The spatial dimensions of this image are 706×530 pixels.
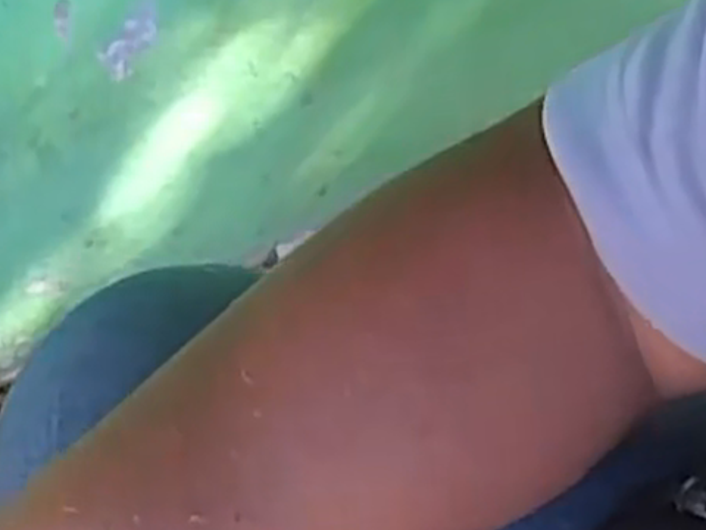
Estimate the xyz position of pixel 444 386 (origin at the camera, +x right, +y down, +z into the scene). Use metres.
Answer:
(0.026, 0.034, 0.329)

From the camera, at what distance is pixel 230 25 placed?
29.13 inches

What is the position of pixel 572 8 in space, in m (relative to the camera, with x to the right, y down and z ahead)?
(0.163, -0.190, 0.875)

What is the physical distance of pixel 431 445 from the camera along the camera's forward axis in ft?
1.094

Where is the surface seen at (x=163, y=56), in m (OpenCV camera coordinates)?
(-0.118, -0.130, 0.726)

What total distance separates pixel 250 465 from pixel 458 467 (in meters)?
0.060

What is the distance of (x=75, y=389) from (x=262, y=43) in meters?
0.397

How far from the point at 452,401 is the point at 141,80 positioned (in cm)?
46.0

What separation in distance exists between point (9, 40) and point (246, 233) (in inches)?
11.21

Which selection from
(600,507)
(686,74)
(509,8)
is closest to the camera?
(686,74)

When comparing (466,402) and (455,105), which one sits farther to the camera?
(455,105)

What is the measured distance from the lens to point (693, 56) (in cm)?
31.9

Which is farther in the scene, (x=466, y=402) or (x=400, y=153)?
(x=400, y=153)

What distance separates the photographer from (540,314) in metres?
0.327

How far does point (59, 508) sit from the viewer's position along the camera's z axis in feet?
1.062

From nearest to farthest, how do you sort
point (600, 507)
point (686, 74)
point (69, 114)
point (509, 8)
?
point (686, 74) → point (600, 507) → point (69, 114) → point (509, 8)

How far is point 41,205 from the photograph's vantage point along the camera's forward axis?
77.4 cm

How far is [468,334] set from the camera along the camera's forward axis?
327 mm

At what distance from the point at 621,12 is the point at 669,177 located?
61.7cm

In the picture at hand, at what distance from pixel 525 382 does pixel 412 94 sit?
21.83 inches

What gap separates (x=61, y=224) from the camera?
2.614 feet

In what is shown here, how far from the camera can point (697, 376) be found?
34.9 cm
